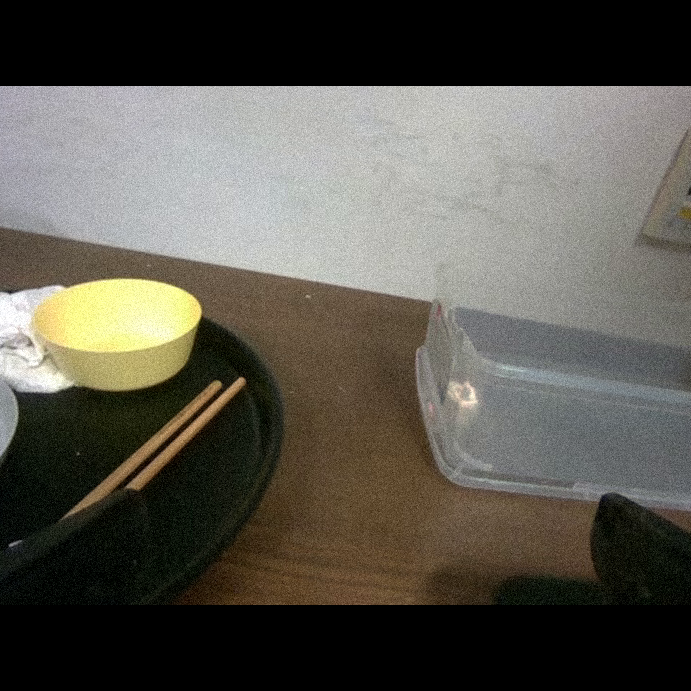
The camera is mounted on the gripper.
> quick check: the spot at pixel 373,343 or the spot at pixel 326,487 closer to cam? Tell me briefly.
Going with the spot at pixel 326,487.
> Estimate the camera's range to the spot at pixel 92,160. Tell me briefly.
Maybe 57.0cm.
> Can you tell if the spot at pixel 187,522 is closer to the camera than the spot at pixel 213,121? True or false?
true
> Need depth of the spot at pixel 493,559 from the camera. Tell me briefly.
Looks like 28.8cm.
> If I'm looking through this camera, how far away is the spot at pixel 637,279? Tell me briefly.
Estimated at 59.3cm.
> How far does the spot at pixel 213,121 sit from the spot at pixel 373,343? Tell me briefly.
approx 31.3cm
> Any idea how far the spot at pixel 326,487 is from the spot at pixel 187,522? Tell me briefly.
About 9.1cm.
